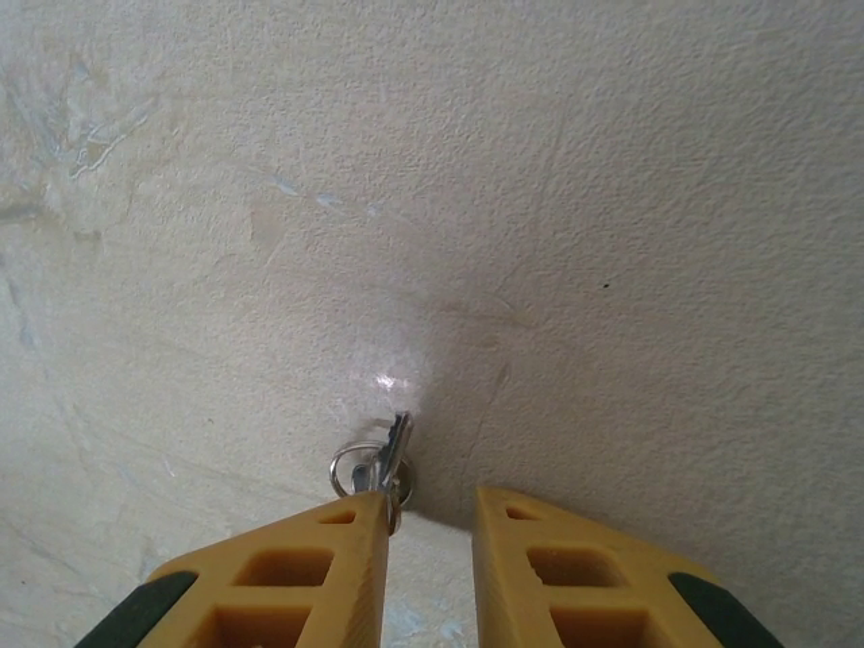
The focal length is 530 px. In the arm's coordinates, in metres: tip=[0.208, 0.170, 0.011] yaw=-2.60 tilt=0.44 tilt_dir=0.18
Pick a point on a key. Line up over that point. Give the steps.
Key: pixel (385, 459)
Where the gripper would land: (438, 503)
Error right in the image ~ -0.009 m
Error up in the image ~ 0.008 m
Image right, in the arm's axes = (cos(yaw), sin(yaw)) = (cos(-2.60), sin(-2.60)) = (-0.857, -0.516)
Image up, in the arm's axes = (-sin(yaw), cos(yaw)) = (0.516, -0.857)
Move = error right * image right + error up * image up = -0.009 * (-0.857, -0.516) + 0.008 * (0.516, -0.857) = (0.012, -0.002) m
Target = tip + move = (0.208, 0.170) + (0.012, -0.002) = (0.220, 0.168) m
Distance to move = sqrt(0.012**2 + (-0.002)**2) = 0.012 m
Lined up before moving (within 0.02 m)? 0.012 < 0.02, so yes
